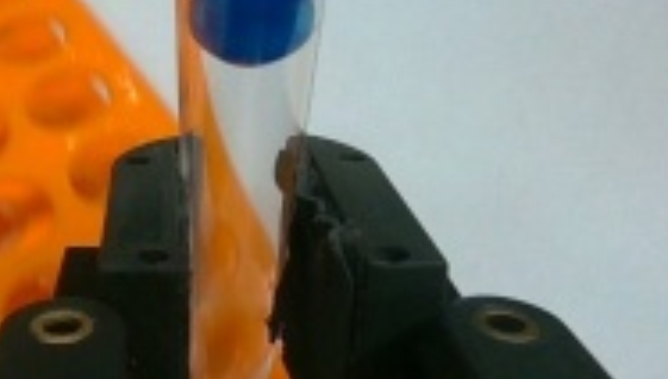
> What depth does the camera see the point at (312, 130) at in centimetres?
22.6 cm from the camera.
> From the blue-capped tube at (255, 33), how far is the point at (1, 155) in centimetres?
roughly 9.5 cm
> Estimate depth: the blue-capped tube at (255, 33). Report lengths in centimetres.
Close to 6.8 cm.
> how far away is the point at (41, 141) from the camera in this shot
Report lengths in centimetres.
The depth is 14.6 cm.
